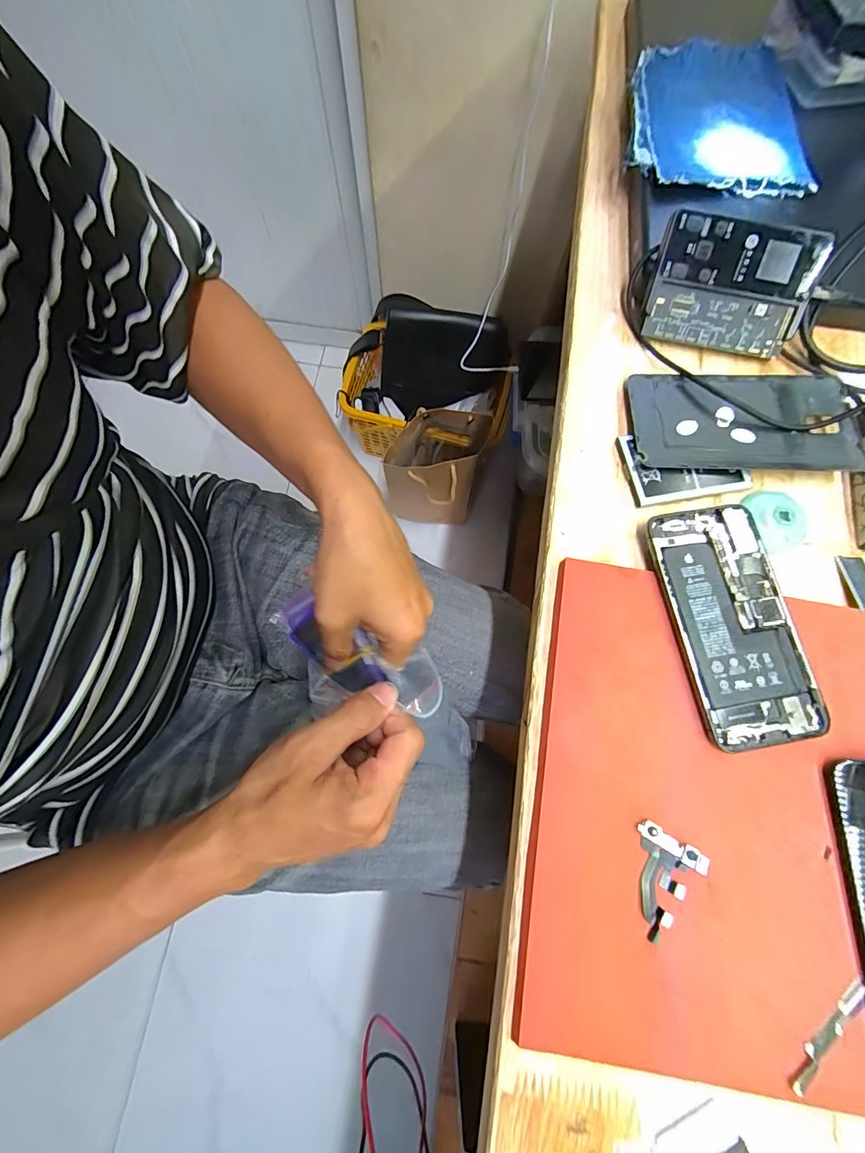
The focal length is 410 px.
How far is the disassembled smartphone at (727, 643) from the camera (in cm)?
24.7
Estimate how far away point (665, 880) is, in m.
0.210
